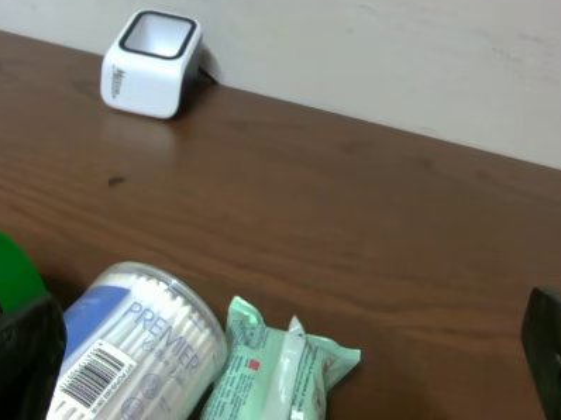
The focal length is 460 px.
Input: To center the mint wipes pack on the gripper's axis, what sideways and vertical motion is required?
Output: 0.0 centimetres to the right, 12.4 centimetres down.
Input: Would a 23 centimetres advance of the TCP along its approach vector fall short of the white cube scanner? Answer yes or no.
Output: Yes.
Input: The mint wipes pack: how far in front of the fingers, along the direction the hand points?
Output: 10.2 centimetres.
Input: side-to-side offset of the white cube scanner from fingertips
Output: 14.7 centimetres to the left.
